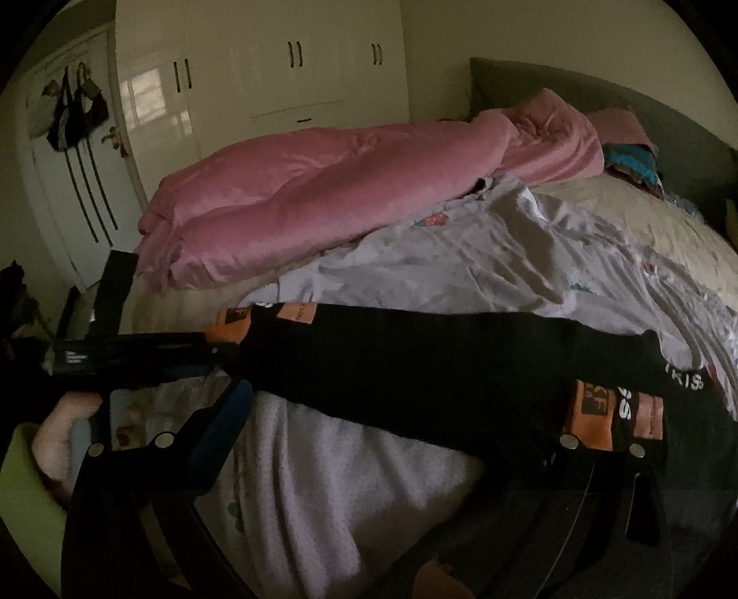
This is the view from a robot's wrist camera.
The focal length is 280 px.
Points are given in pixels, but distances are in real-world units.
range the spot at pixel (271, 243) to the spot at pixel (356, 158): 32.1 cm
foreground pick, the spot at pixel (528, 399) vs the spot at pixel (419, 104): the spot at pixel (528, 399)
distance between the spot at pixel (528, 399) and the spot at pixel (251, 96): 199.6 cm
